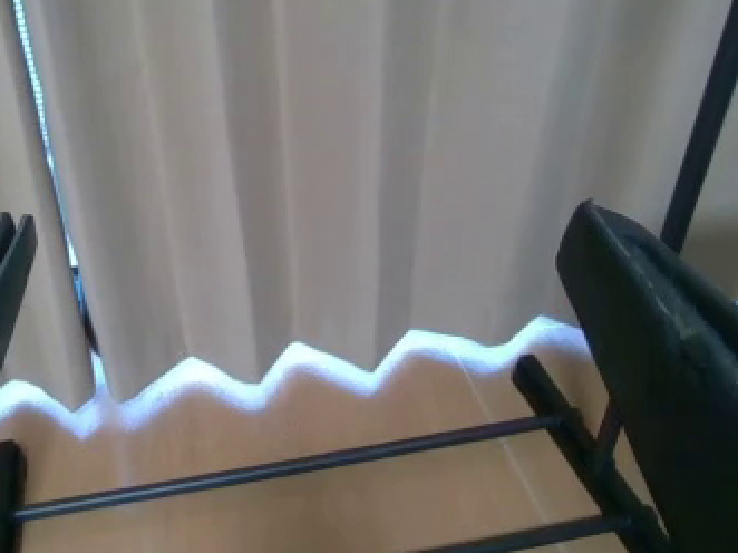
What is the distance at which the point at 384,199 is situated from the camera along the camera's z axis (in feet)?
3.041

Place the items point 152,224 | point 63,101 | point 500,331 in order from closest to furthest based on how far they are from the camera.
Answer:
point 63,101
point 152,224
point 500,331

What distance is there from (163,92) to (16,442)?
541 millimetres

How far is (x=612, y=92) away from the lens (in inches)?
36.77

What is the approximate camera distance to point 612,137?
38.27 inches

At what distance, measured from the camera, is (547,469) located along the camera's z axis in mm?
988

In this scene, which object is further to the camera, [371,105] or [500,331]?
[500,331]

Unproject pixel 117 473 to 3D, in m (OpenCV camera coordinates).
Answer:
(-0.339, 0.264, 0.937)

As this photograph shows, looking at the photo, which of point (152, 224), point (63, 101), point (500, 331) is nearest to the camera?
point (63, 101)

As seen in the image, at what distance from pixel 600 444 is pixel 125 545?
59.2 cm

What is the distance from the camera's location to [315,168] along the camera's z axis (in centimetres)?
90.5

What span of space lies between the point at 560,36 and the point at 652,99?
0.498 feet

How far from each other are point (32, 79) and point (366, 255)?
0.464 metres

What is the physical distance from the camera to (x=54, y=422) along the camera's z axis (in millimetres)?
997

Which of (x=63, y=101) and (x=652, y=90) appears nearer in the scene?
(x=63, y=101)

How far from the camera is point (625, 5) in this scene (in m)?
0.874

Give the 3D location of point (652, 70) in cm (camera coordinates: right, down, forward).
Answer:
(32.3, -24.4, 92.0)

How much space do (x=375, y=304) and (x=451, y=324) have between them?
0.511 ft

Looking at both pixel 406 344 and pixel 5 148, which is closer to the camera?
pixel 5 148

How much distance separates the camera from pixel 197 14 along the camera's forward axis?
0.743 metres

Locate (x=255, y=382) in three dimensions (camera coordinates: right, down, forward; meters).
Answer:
(-0.170, 0.152, 1.052)

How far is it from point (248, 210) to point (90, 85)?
24.3 cm

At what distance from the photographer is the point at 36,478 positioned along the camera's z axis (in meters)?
0.924
